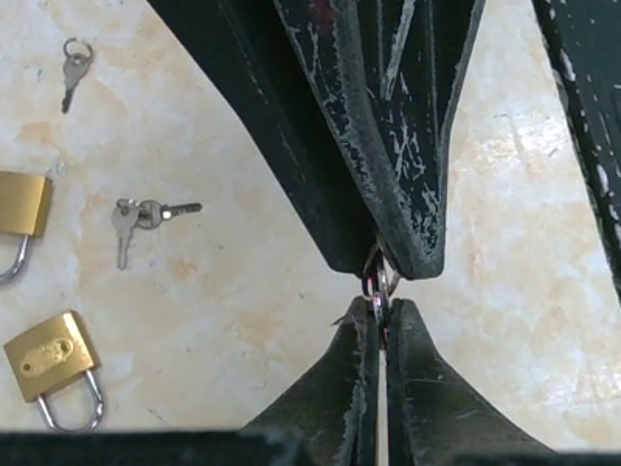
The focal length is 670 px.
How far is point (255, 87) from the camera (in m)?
0.11
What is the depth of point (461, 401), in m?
0.09
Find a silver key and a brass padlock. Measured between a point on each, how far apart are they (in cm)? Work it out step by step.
Silver key: at (79, 56), depth: about 36.6 cm
Brass padlock: at (52, 356), depth: about 31.8 cm
Difference in the image plane: about 15.6 cm
Depth difference = 36.6 - 31.8 = 4.8 cm
Total distance = sqrt(difference in the image plane^2 + depth difference^2) = sqrt(15.6^2 + 4.8^2) = 16.3 cm
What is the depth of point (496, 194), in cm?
33.8
